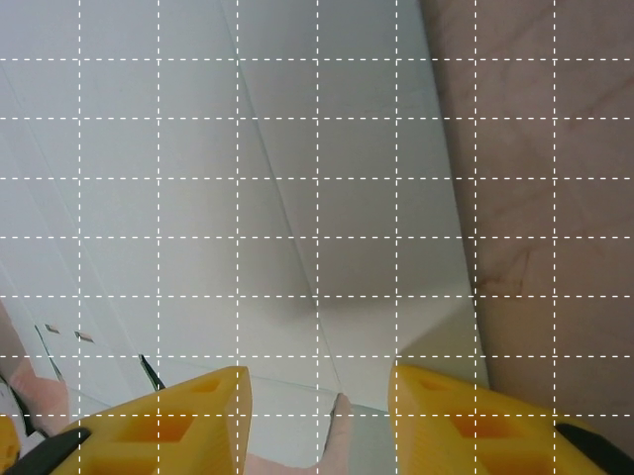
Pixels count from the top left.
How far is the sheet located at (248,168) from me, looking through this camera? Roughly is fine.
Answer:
I'd estimate 10 cm.
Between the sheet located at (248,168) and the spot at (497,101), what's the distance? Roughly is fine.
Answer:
It's about 6 cm.
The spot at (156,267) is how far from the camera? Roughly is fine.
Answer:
That's 14 cm.
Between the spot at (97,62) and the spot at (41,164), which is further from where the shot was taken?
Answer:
It's the spot at (41,164).
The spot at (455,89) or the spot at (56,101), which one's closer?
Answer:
That would be the spot at (455,89).
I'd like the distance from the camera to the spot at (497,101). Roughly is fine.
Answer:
Roughly 6 cm from the viewpoint.
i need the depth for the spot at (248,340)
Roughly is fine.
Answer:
Looks like 13 cm.
